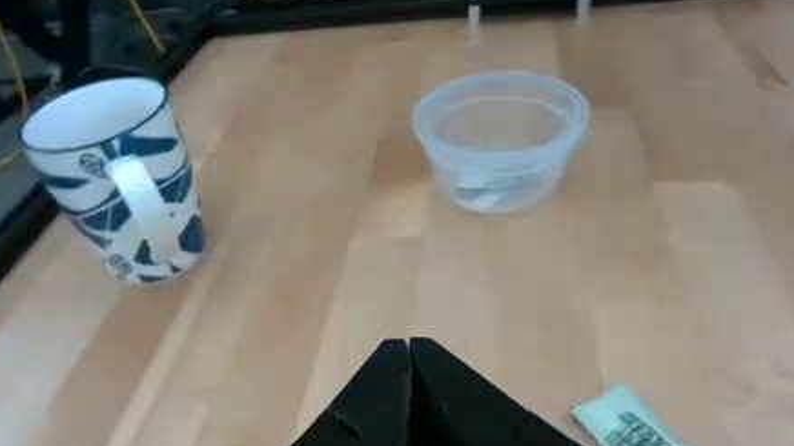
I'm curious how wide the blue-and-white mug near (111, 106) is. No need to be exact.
74 mm
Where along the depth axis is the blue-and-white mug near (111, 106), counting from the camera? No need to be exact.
350 mm
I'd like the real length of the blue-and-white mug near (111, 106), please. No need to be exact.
126 mm
